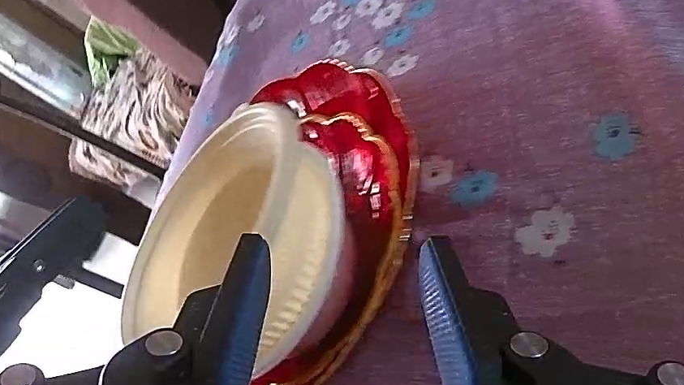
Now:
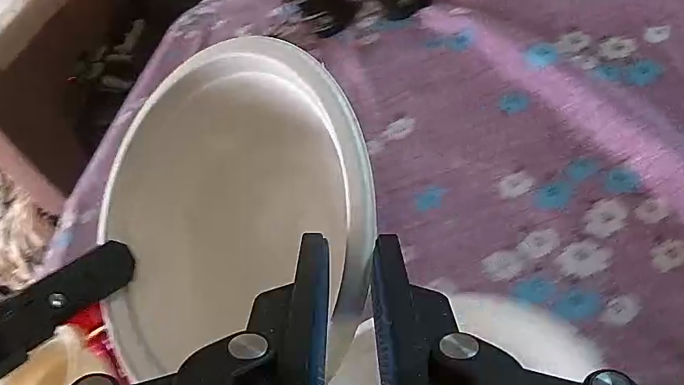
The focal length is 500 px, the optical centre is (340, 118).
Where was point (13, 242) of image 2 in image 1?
[152, 121]
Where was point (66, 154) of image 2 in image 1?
[204, 19]
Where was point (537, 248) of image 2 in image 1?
out of view
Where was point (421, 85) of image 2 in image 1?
out of view
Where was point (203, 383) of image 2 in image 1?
on the gripper
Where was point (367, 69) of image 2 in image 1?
out of view
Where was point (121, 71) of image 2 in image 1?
out of view
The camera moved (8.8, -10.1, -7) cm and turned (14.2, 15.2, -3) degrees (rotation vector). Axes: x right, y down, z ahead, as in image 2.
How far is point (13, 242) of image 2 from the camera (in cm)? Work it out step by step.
Match in image 1: (152, 121)
Lens distortion: too large to triangulate
Depth ≈ 162.0 cm
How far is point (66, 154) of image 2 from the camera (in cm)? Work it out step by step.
Match in image 1: (204, 19)
Lens distortion: too large to triangulate
Depth ≈ 145.0 cm
